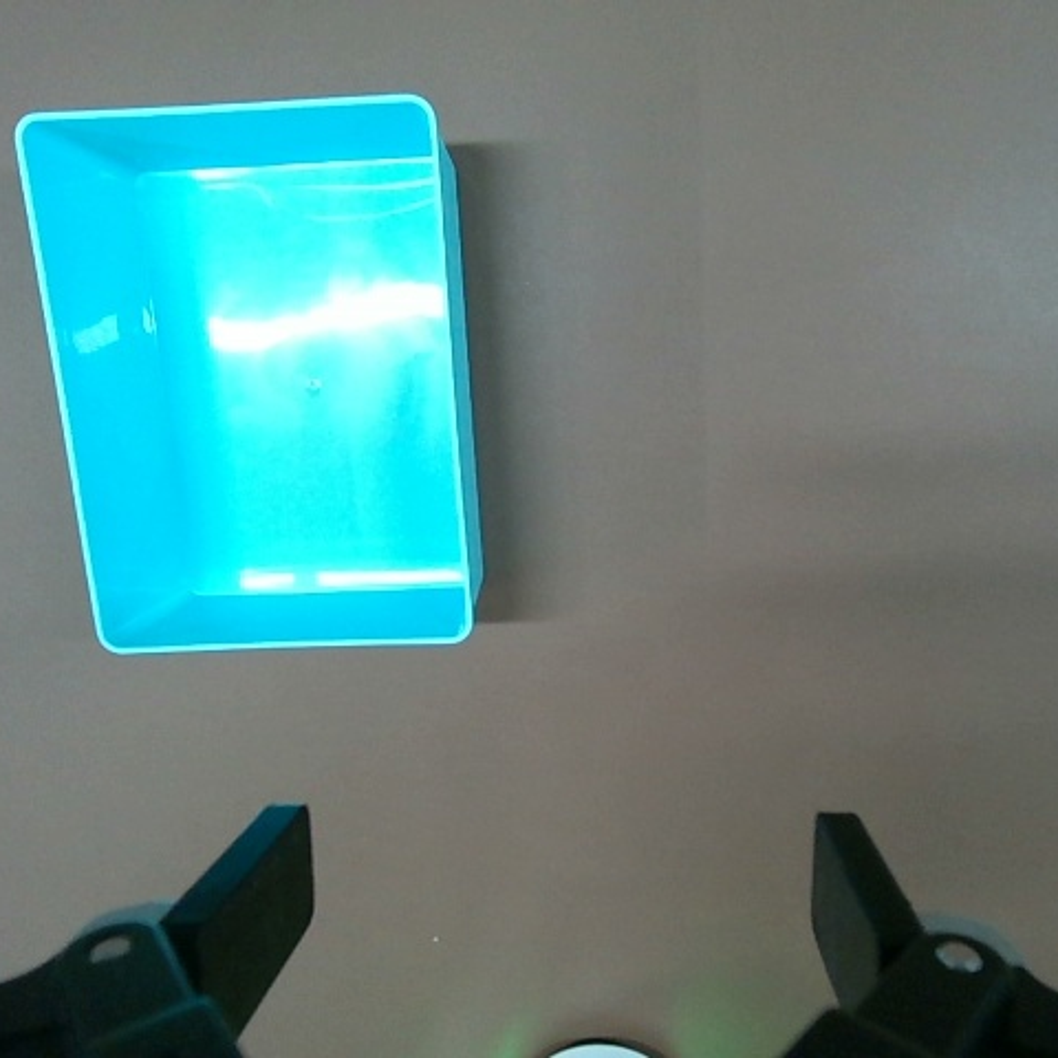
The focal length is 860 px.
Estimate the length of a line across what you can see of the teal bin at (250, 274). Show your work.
Physical span ≈ 32.5 cm
Opposite edges: (232, 105), (268, 643)
Span in the image = √((268 − 232)² + (643 − 105)²) = 539 px
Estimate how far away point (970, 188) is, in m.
0.57
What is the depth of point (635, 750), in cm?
65.4
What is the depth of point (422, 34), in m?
0.56
